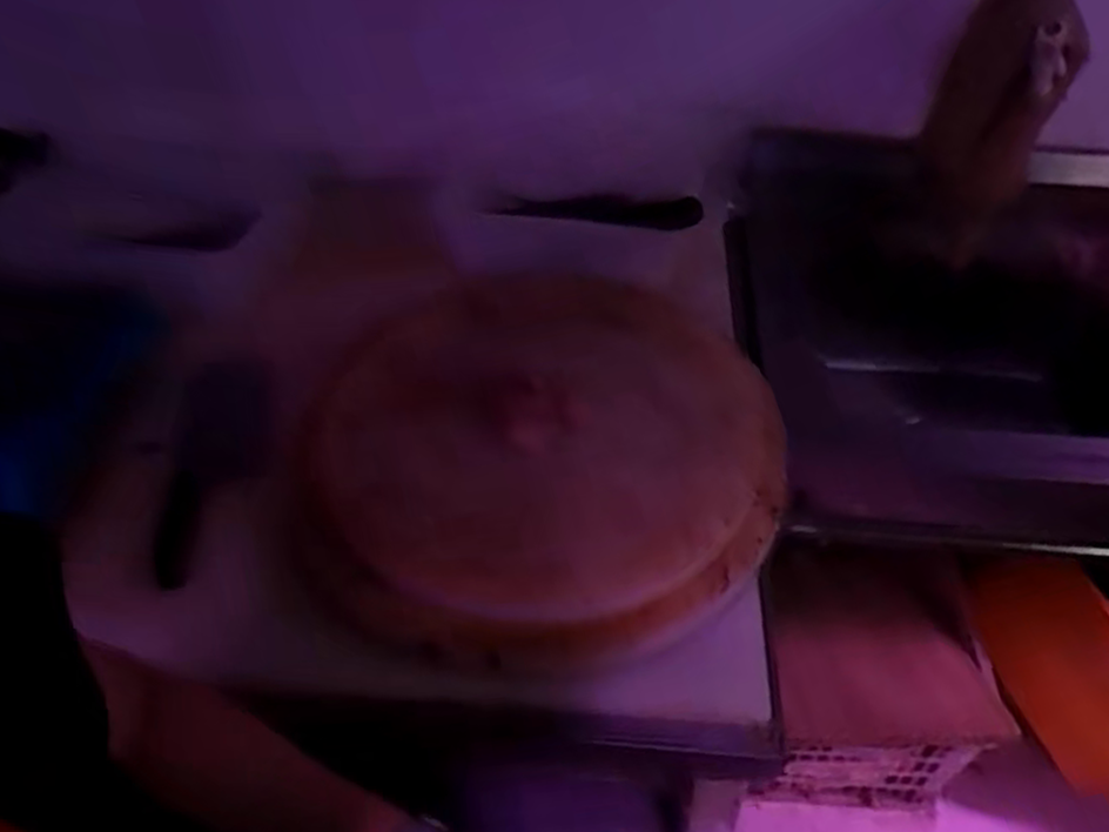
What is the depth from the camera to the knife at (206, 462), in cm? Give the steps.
Opposite edges: (228, 358), (181, 586)
True size across the view ≈ 22.3 cm
Size in pixels = √((228 - 181)² + (586 - 358)²) = 233 px
Focal length ≈ 840 px
Distance = focal length × true size / size in pixels = 840 × 22.3 / 233 = 80.4 cm
